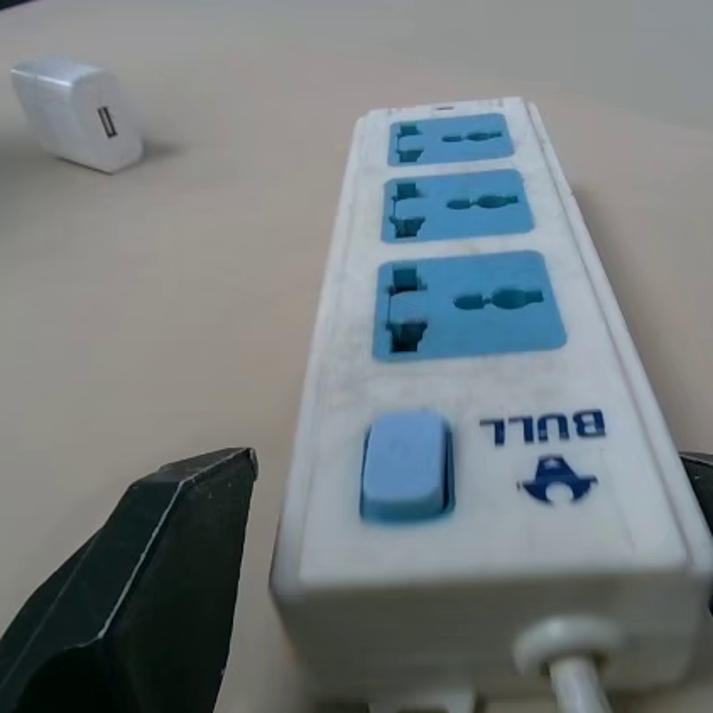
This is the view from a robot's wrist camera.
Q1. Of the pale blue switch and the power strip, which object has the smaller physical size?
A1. the pale blue switch

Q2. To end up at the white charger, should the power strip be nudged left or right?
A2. left

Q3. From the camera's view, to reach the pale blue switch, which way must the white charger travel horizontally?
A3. right

